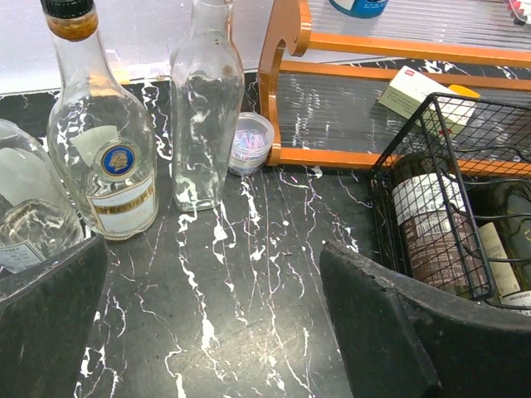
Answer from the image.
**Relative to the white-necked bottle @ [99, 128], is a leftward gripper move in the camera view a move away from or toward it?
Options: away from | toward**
toward

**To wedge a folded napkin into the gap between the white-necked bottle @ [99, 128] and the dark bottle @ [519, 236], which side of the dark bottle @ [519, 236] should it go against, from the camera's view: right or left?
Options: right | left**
left

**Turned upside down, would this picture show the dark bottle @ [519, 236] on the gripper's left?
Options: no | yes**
yes

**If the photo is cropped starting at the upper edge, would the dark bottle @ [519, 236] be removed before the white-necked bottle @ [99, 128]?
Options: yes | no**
no

